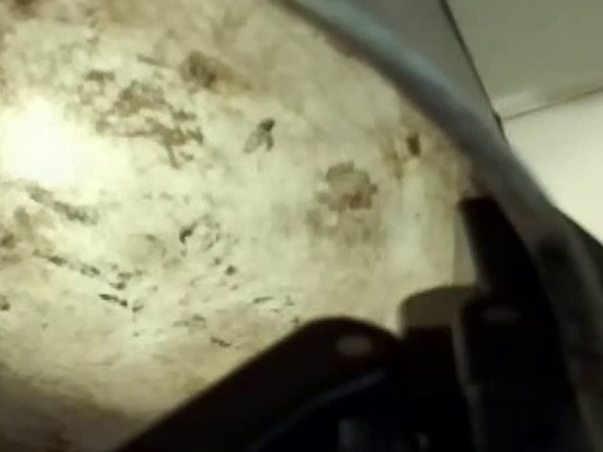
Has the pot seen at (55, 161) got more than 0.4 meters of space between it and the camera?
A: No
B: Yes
A
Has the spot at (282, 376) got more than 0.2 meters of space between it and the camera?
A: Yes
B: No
B
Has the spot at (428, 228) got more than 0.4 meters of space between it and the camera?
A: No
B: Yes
A
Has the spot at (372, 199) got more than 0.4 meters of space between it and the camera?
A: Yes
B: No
B
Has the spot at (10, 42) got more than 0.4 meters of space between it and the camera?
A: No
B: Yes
A
